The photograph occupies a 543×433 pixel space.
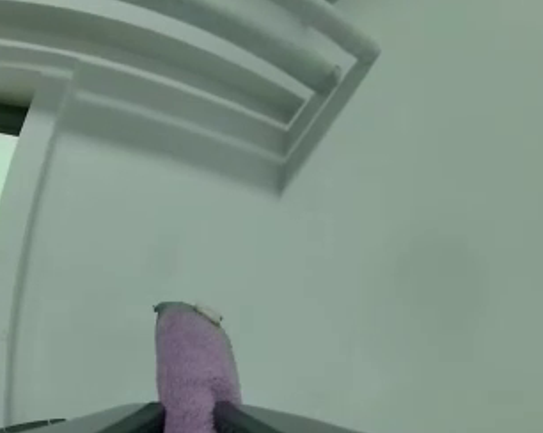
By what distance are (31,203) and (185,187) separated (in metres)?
0.538

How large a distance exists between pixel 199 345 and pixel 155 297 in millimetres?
835

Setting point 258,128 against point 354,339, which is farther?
point 258,128

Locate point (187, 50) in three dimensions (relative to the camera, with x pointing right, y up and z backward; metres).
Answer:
(-0.275, 0.634, -0.928)

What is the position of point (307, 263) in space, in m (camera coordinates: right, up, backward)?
(0.127, -0.157, -0.928)

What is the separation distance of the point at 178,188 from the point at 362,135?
25.16 inches

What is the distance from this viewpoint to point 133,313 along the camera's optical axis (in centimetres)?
78.6

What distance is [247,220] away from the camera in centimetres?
108.1

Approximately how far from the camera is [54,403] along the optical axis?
0.568 meters

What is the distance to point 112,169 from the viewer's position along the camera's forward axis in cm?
81.3

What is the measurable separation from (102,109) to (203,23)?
0.447 m

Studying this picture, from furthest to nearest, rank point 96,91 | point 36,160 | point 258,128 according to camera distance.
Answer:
1. point 258,128
2. point 96,91
3. point 36,160

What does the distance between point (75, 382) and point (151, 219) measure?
65.5 cm

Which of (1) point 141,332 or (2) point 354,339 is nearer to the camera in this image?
(2) point 354,339

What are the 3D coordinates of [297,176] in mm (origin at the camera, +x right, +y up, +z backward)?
(102, 157, -1102)

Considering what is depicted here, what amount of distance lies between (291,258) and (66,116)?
950mm

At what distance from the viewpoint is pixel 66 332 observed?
64.9cm

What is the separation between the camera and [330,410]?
661mm

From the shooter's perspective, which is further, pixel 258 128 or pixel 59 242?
pixel 258 128

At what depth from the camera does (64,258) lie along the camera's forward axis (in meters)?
0.685

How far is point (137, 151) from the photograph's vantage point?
2.850 ft

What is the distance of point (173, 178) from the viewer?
933 mm

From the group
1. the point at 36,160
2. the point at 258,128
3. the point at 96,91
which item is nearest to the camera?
the point at 36,160
